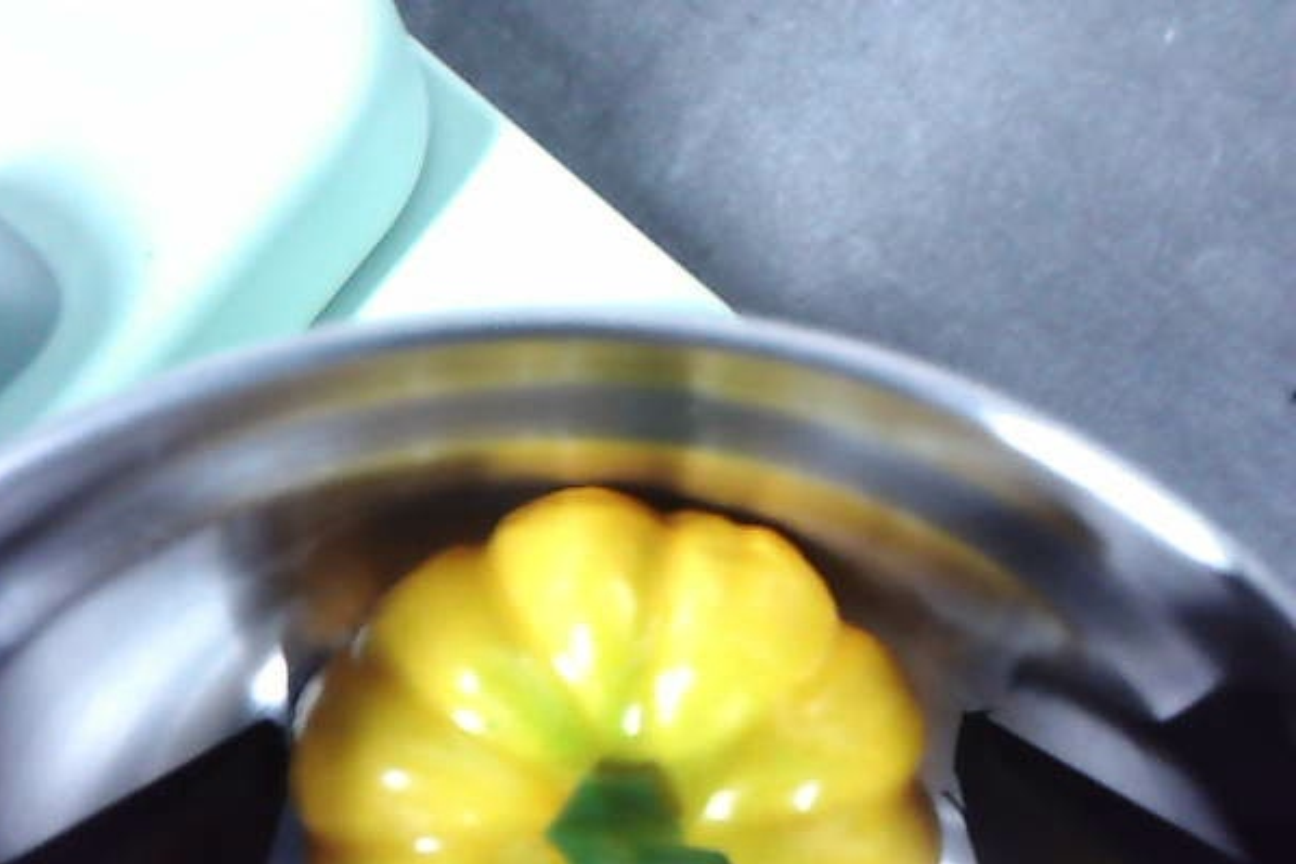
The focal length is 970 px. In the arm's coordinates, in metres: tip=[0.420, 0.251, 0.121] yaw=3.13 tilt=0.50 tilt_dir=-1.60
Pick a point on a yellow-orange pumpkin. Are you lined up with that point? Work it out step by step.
Yellow-orange pumpkin: at (614, 758)
Going straight down, the gripper lands at: (627, 750)
Offset right in the picture ≈ -0.002 m
Offset up in the picture ≈ 0.002 m
Picture right, in the arm's axes = (cos(yaw), sin(yaw)) = (cos(3.13), sin(3.13)) = (-1.000, 0.012)
Picture up, in the arm's axes = (-sin(yaw), cos(yaw)) = (-0.012, -1.000)
Move = offset right · picture right + offset up · picture up = -0.002 · (-1.000, 0.012) + 0.002 · (-0.012, -1.000) = (0.002, -0.002) m
New position = tip + move = (0.420, 0.251) + (0.002, -0.002) = (0.422, 0.249) m
Length of the move = √(0.002² + (-0.002)²) = 0.003 m
Lined up (within 0.02 m)? 0.003 < 0.02, so yes
